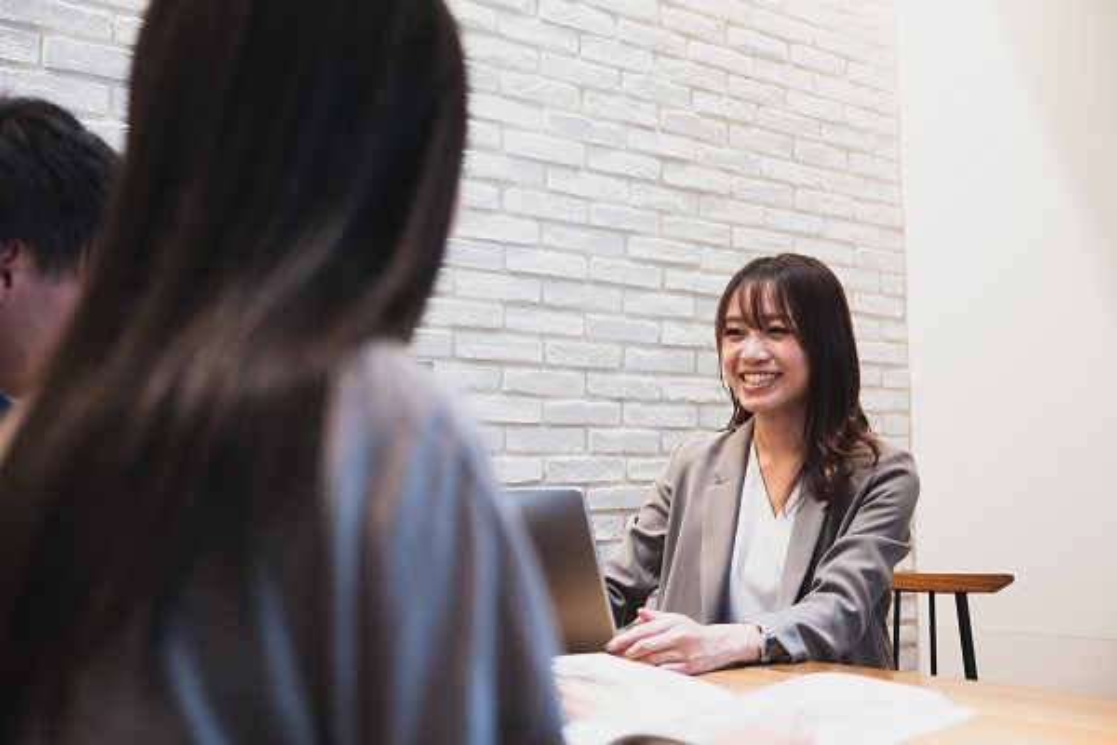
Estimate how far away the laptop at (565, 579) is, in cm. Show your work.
Edges: (543, 487), (601, 651)
Actual size ≈ 23.3 cm
Size in pixels = √((601 − 543)² + (651 − 487)²) = 174 px
Focal length ≈ 1170 px
Depth = focal length × actual size ÷ size in pixels = 1170 × 23.3 ÷ 174 = 156.7 cm
